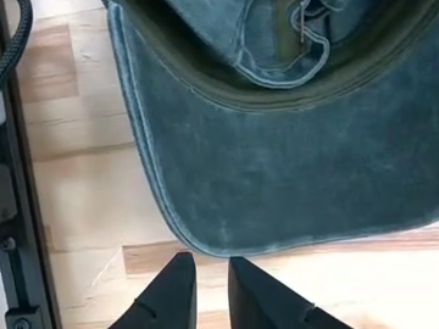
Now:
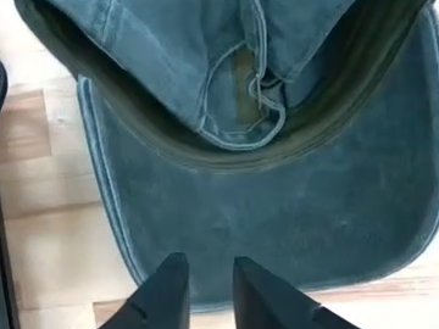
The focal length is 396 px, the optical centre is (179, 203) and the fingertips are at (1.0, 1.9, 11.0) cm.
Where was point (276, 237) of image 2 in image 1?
[313, 181]
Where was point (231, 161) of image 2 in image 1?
[268, 101]
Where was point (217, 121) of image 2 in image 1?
[254, 56]
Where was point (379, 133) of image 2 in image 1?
[436, 67]
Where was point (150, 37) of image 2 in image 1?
out of view
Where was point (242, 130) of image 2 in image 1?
[280, 68]
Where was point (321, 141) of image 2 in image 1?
[368, 78]
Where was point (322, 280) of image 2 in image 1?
[359, 228]
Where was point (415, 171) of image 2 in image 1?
out of view
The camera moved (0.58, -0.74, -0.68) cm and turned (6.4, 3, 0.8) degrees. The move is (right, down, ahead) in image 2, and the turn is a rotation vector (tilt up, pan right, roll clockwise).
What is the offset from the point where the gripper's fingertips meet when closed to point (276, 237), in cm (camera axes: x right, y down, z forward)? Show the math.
In image 1: (313, 181)
Lens distortion: small
With the camera's turn undone = (313, 181) rotated by (-6.4, -3, -0.8) degrees = (290, 224)
Parallax in x = 290 - 276 = 14 px
Pixels from centre = 290 - 179 = 111 px
Depth = (focal length · move right - pixels from centre · move ahead) / parallax = (396 · 0.58 - 111 · (-0.68)) / 14 = (229.68 - (-75.48)) / 14 = 305.16 / 14 = 21.8 cm
Right of the camera = (x - centre x) · depth / focal length = (276 - 179) · 21.8 / 396 = 5.3 cm
Down from the camera = (y - centre y) · depth / focal length = (237 - 203) · 21.8 / 396 = 1.9 cm
Offset = (right, down, depth) - fingertips = (5.3, 1.9, 21.8) - (1.0, 1.9, 11.0) = (4.3, 0.0, 10.8) cm
Between the fingers? no
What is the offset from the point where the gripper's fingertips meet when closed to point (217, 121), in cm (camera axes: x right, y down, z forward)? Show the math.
In image 1: (254, 56)
Lens distortion: small, but there's too little parallax to triangulate reliably
Estimated depth ≈ 22.1 cm
Right of the camera = (x - centre x) · depth / focal length = (217 - 179) · 22.1 / 396 = 2.1 cm
Down from the camera = (y - centre y) · depth / focal length = (121 - 203) · 22.1 / 396 = -4.6 cm
Offset = (right, down, depth) - fingertips = (2.1, -4.6, 22.1) - (1.0, 1.9, 11.0) = (1.1, -6.5, 11.1) cm
Between the fingers? no
